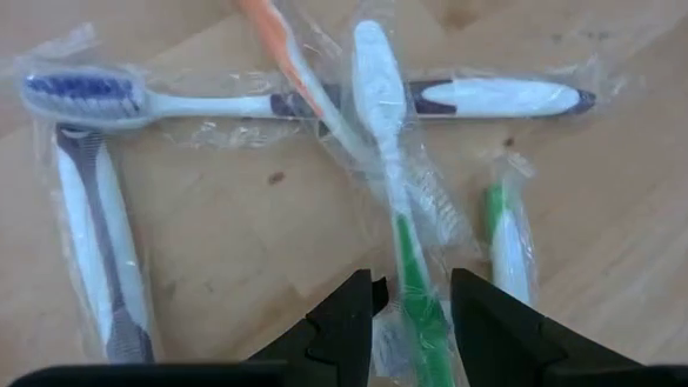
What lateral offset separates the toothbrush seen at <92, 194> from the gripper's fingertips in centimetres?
left by 9.4 cm
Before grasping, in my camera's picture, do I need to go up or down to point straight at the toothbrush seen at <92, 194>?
up
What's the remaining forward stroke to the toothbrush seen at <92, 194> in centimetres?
1.1 cm
